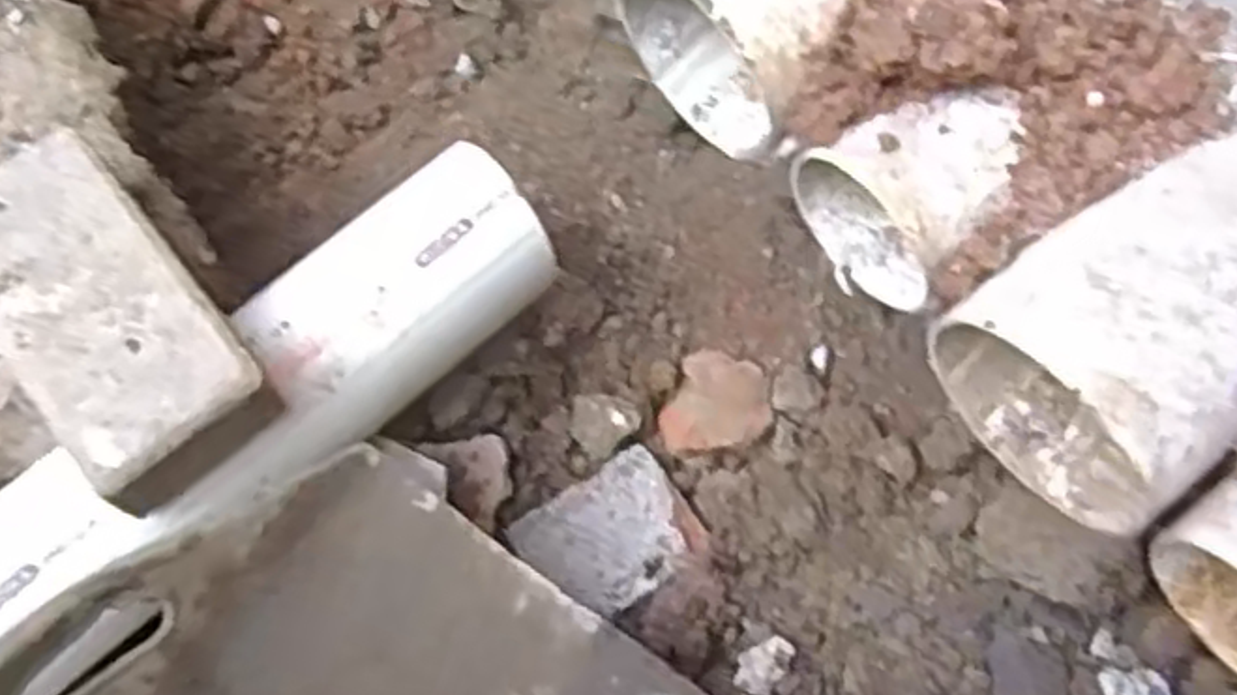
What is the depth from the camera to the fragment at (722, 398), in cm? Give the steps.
Edges: (660, 410), (774, 409)
Actual size across the line of sight ≈ 7.9 cm
Size in the image = √((774 - 660)² + (410 - 409)²) = 114 px
Focal length ≈ 1190 px
Depth = focal length · actual size / size in the image = 1190 · 7.9 / 114 = 82.5 cm
